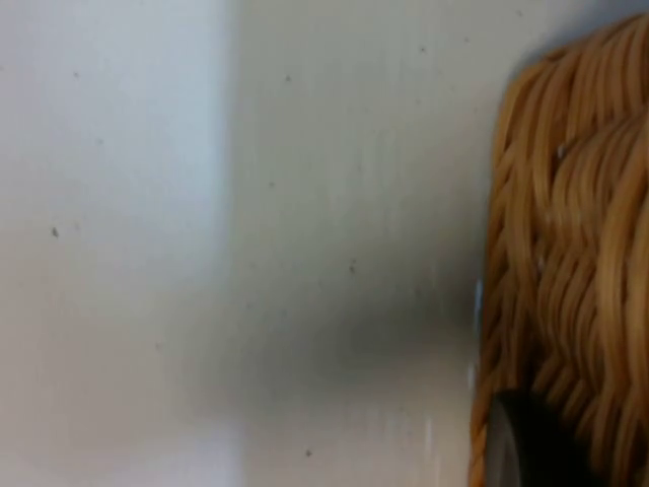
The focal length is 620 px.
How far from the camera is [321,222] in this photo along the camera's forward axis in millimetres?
122

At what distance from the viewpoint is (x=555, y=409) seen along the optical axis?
105mm

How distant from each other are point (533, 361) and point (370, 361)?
33mm

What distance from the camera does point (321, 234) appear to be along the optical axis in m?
0.12

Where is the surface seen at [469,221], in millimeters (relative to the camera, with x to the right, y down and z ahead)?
(30, -7, 132)

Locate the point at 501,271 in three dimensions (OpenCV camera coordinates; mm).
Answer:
(35, 3, 127)

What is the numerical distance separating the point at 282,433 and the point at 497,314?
0.166 ft

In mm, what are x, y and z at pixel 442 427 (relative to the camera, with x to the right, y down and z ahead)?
(25, 38, 138)

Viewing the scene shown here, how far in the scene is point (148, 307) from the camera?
0.12 metres

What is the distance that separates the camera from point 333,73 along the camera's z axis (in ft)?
0.39

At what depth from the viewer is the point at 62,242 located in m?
0.11

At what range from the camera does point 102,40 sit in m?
0.10

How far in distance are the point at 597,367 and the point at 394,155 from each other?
0.178 ft

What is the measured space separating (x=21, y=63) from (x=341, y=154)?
0.06 metres

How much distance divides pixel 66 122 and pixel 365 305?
0.07 metres

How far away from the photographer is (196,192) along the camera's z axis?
0.11 m

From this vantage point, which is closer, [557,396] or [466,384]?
[557,396]

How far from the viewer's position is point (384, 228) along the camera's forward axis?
0.13 m

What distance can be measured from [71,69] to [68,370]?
52 millimetres
